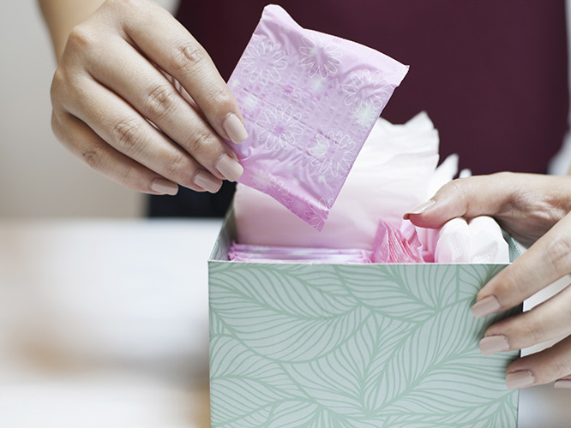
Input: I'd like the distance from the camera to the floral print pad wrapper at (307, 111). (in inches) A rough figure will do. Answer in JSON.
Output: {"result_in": 18}
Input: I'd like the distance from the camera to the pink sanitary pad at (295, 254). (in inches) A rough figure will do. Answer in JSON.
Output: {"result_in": 20}
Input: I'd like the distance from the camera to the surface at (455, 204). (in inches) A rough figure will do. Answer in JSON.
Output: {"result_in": 19}
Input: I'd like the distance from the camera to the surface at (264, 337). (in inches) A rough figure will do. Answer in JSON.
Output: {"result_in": 18}
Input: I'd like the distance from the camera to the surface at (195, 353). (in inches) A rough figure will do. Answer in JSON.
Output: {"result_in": 22}
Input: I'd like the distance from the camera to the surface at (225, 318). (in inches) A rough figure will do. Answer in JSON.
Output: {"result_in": 18}
